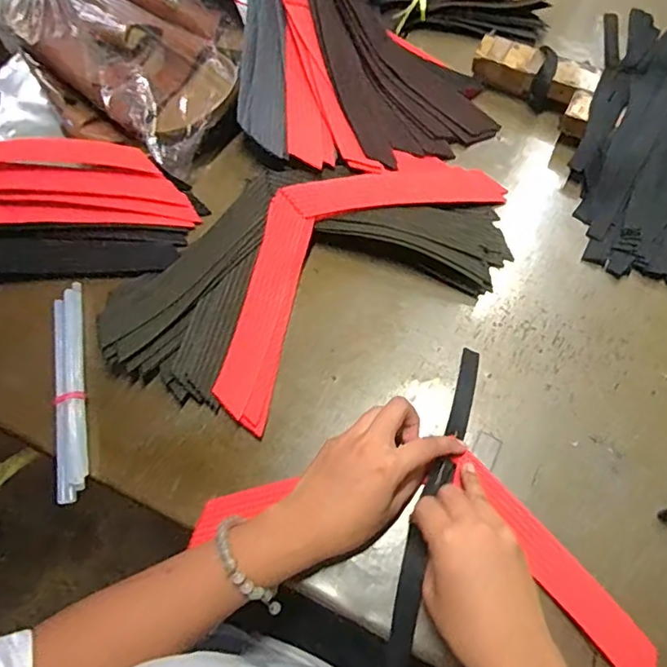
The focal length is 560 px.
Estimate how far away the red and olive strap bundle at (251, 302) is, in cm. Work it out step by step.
Edges: (136, 381), (470, 169)
Actual span: about 35.6 cm
Span in pixels = sqrt((470 - 136)^2 + (381 - 169)^2) = 396 px
Distance = focal length * actual span / span in pixels = 560 * 35.6 / 396 = 50.3 cm
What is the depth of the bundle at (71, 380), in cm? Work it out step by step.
Edges: (69, 286), (72, 504)
Actual span: about 18.0 cm
Span in pixels = sqrt((72 - 69)^2 + (504 - 286)^2) = 218 px
Distance = focal length * actual span / span in pixels = 560 * 18.0 / 218 = 46.2 cm
